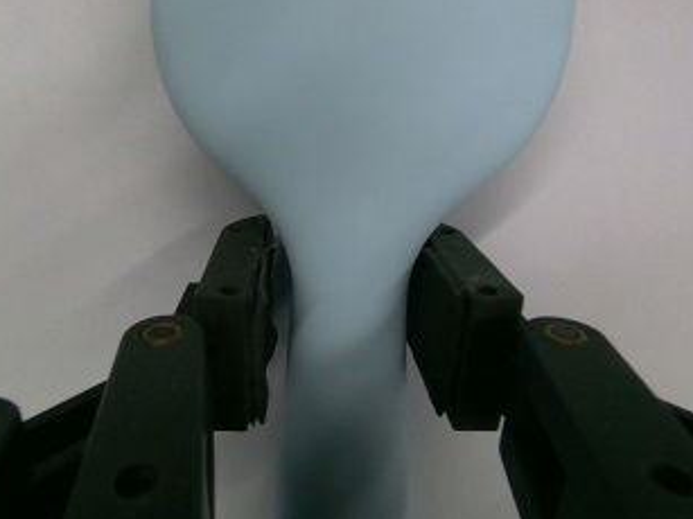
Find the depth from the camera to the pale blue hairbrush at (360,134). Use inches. Estimated at 2.9 in.
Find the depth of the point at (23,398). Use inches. Estimated at 4.1 in.
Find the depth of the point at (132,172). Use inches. Estimated at 4.3 in.
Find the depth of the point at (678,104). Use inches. Estimated at 4.8 in.
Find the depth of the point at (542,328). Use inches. Estimated at 2.9 in.
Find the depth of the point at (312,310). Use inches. Estimated at 3.2 in.
